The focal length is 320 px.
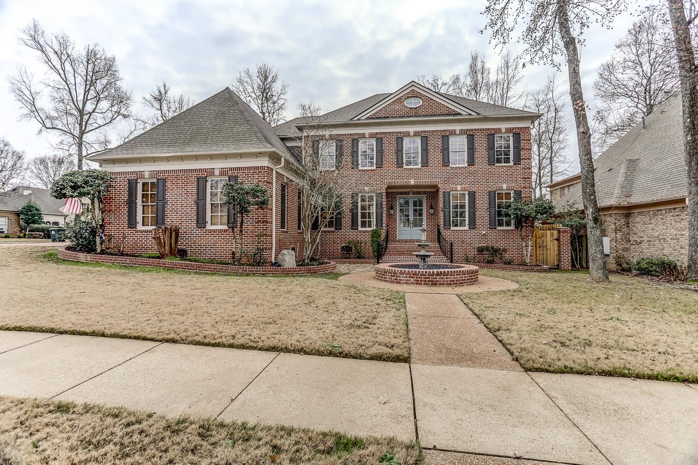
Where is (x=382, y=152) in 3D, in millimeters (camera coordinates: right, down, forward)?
(1601, -3795, 15070)

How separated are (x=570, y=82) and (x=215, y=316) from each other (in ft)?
39.8

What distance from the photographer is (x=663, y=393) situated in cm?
275

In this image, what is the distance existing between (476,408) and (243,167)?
34.1ft

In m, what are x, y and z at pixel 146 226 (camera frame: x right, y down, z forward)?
(-7.46, -0.24, 11.69)

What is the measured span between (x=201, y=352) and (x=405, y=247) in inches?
462

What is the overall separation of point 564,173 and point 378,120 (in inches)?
675

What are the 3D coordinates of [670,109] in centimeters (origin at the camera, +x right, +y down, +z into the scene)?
(1441, -549, 1419)

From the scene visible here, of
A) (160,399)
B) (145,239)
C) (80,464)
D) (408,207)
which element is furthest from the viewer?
(408,207)

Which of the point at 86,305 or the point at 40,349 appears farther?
the point at 86,305

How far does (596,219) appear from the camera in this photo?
9.86m

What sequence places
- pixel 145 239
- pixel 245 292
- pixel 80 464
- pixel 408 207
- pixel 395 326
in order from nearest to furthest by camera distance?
1. pixel 80 464
2. pixel 395 326
3. pixel 245 292
4. pixel 145 239
5. pixel 408 207

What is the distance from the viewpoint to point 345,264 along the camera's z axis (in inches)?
524

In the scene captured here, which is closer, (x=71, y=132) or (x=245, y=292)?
(x=245, y=292)

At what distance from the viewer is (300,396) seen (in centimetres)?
256

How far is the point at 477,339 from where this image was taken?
4109 millimetres

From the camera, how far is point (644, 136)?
583 inches

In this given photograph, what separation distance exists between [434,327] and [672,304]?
17.5 ft

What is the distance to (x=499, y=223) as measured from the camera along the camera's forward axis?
14258 mm

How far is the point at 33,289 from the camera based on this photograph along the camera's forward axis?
613cm

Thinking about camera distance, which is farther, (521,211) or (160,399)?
(521,211)

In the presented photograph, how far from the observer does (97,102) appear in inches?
870

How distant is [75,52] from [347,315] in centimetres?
2781
